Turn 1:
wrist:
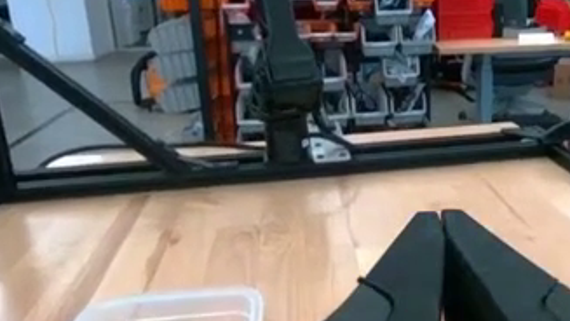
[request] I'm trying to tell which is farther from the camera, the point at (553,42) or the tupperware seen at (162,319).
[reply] point at (553,42)
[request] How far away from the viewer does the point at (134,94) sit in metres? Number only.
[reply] 4.03
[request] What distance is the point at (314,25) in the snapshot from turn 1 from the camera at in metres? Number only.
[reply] 2.51
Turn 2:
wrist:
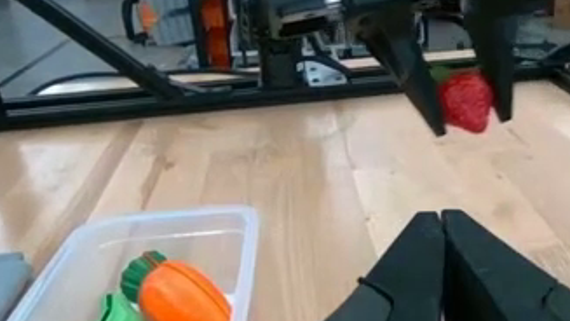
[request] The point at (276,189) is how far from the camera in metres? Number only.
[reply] 0.54
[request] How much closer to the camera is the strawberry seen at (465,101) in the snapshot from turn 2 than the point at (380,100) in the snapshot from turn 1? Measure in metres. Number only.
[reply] 2.21
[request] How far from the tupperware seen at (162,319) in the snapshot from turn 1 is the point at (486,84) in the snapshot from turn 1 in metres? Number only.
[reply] 2.74
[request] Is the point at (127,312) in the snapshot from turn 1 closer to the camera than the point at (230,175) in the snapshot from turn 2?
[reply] Yes
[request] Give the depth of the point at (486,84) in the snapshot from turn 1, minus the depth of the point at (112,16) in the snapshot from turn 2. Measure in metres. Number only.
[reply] -1.64
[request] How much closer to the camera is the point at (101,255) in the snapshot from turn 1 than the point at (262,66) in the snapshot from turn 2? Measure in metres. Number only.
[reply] 0.14
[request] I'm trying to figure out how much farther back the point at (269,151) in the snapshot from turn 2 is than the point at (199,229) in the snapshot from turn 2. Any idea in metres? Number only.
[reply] 0.22
